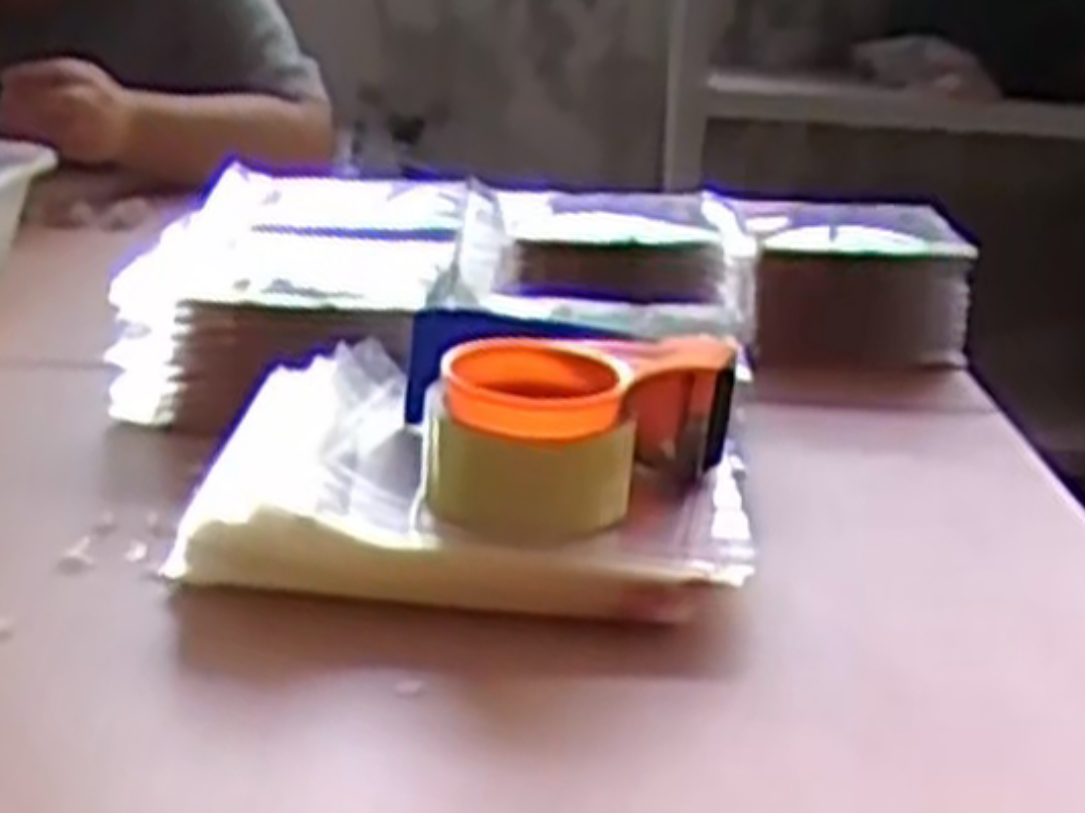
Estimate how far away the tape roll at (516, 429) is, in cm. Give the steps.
Edge pixels: (424, 441), (635, 441)
Physical span ≈ 9.3 cm
Apparent span = 635 - 424 = 211 px
Focal length ≈ 1620 px
Depth = focal length · physical span / apparent span = 1620 · 9.3 / 211 = 71.4 cm
